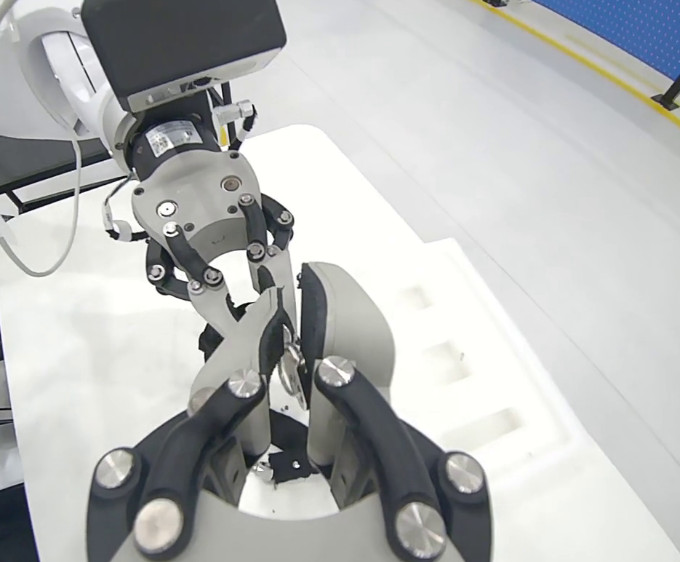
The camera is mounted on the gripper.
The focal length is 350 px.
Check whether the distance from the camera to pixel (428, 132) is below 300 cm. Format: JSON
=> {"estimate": true}
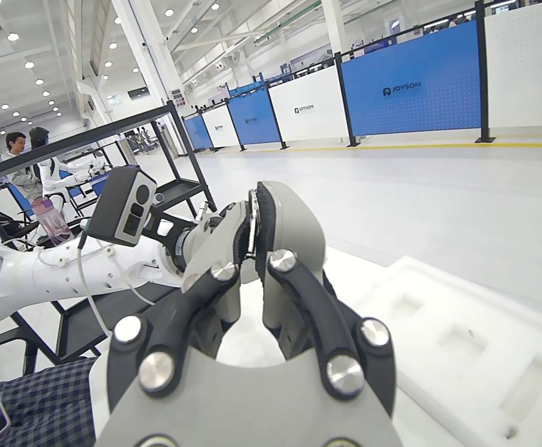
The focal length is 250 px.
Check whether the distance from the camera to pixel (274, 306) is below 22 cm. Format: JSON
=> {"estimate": true}
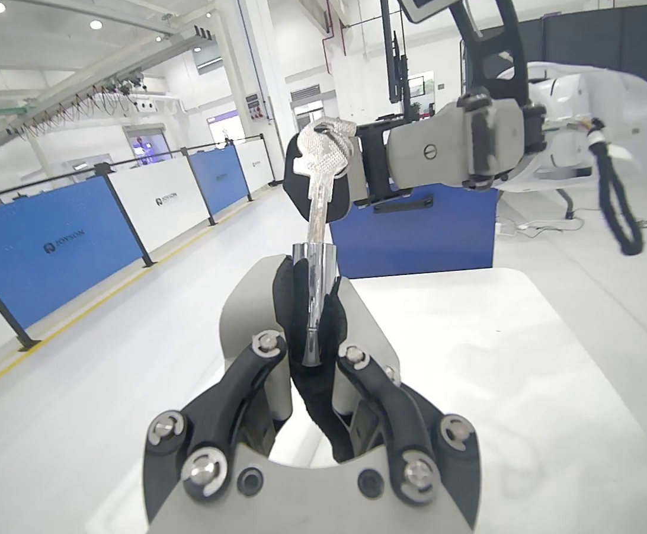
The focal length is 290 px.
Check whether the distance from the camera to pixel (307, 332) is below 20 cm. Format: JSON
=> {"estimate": true}
